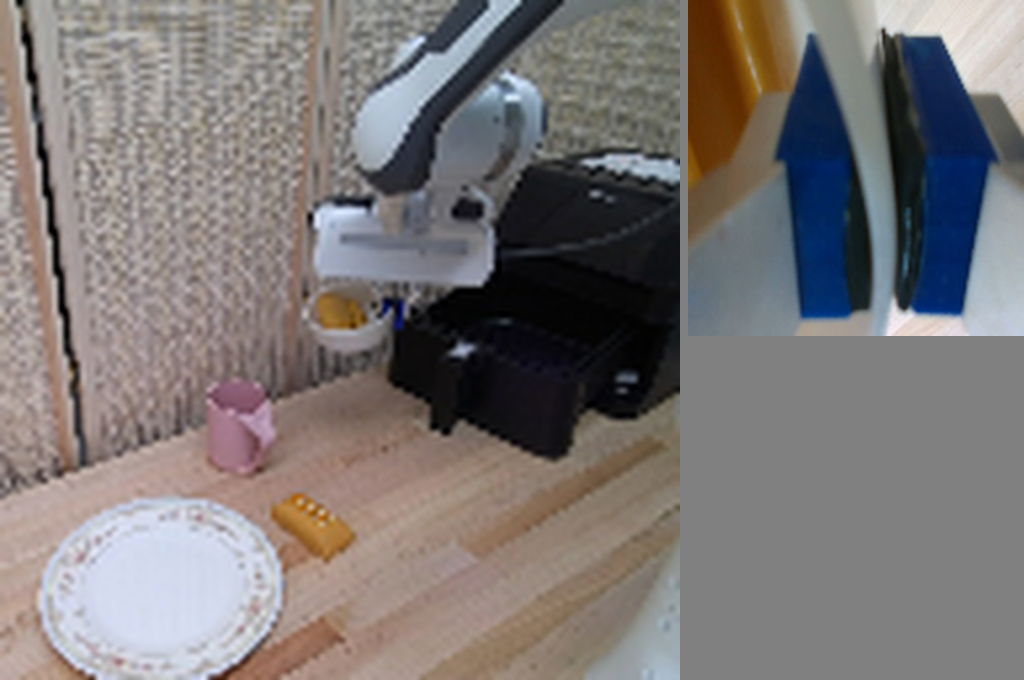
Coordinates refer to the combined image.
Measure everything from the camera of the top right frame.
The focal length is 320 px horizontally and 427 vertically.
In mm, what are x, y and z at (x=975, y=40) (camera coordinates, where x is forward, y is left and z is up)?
(267, -97, 77)

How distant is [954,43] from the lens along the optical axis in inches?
10.53

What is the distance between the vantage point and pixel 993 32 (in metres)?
0.264

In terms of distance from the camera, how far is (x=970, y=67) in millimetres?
275

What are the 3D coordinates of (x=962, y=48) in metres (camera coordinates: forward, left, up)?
(0.269, -0.087, 0.073)

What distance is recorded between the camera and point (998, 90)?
285 mm

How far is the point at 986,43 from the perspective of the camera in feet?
0.877

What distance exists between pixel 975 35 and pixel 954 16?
0.022 meters

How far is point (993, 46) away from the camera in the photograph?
26.8 cm

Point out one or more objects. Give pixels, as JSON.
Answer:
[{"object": "hot dogs", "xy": [720, 79]}]

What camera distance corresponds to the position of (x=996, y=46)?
26.8 cm

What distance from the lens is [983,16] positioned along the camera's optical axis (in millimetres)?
259
